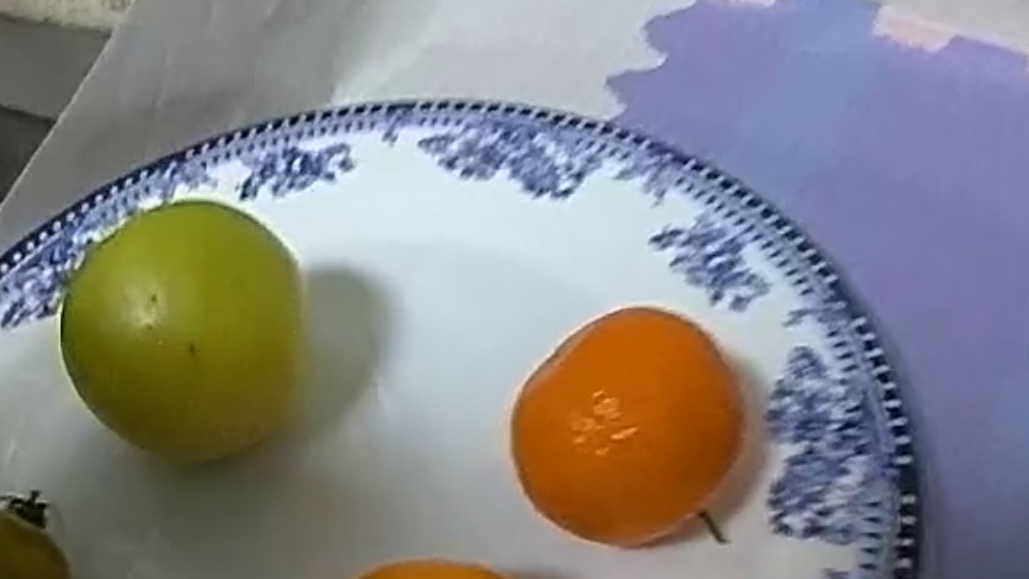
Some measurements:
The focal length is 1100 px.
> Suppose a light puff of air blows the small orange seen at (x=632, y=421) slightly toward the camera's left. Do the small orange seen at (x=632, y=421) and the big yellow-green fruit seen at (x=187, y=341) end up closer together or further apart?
closer together
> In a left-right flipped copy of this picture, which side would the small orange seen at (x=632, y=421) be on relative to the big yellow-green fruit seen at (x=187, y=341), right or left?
left
